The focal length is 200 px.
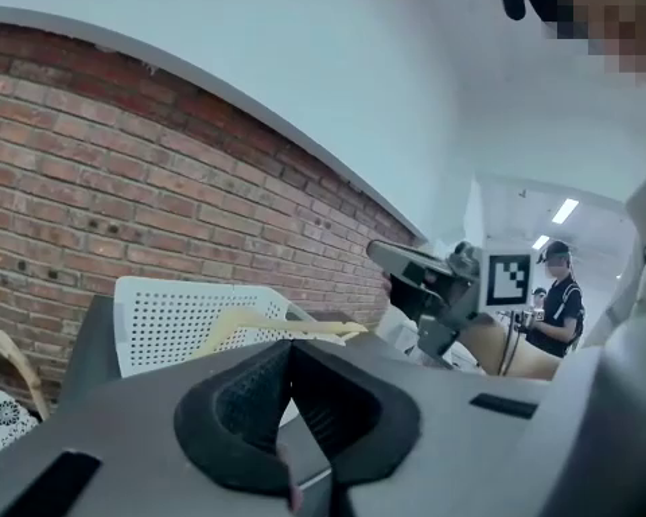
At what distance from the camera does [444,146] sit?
4.536ft

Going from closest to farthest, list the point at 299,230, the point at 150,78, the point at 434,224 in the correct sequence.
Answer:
1. the point at 150,78
2. the point at 299,230
3. the point at 434,224

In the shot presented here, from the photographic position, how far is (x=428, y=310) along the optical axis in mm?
232

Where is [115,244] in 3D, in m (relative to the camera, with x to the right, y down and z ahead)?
(-0.577, -0.027, 0.394)

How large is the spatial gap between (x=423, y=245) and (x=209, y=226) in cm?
166.3

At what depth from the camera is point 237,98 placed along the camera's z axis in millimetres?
424

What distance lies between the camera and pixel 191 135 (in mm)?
449

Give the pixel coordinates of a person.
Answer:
(559,300)

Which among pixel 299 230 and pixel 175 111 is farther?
pixel 299 230

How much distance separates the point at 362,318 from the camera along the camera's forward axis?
1.522m

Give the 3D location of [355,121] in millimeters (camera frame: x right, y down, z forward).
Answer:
(142, -521, 688)

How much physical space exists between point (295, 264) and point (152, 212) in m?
0.591

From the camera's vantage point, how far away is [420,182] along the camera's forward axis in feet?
3.997

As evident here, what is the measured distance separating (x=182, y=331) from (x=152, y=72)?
0.691 m

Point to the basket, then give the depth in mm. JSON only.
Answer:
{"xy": [182, 321], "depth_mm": 346}

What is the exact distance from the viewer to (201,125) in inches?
17.96

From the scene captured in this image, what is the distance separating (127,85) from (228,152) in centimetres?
36.4

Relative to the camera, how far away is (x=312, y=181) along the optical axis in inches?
31.88

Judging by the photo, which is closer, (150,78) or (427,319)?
(427,319)
